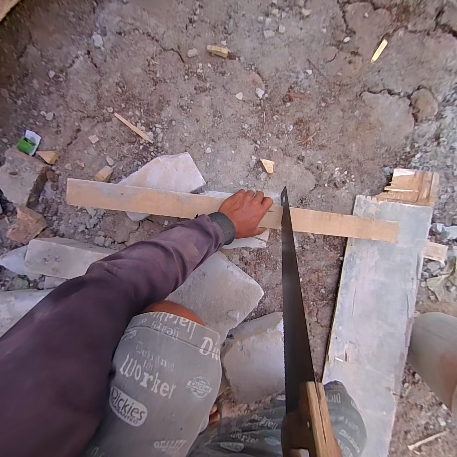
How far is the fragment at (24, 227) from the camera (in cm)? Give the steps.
Endpoints: (31, 209), (18, 242)
Physical size ~ 9.4 cm
Size in pixels = sqrt((31 - 18)**2 + (242 - 209)**2) = 35 px
Focal length ~ 200 px
Depth = focal length * physical size / size in pixels = 200 * 9.4 / 35 = 53.7 cm
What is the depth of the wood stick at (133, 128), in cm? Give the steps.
Endpoints: (114, 113), (153, 143)
Physical size ~ 13.1 cm
Size in pixels = sqrt((153 - 114)**2 + (143 - 113)**2) = 49 px
Depth = focal length * physical size / size in pixels = 200 * 13.1 / 49 = 53.5 cm
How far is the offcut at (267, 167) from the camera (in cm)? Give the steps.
Endpoints: (267, 159), (267, 173)
Physical size ~ 3.9 cm
Size in pixels = 173 - 159 = 14 px
Depth = focal length * physical size / size in pixels = 200 * 3.9 / 14 = 55.7 cm
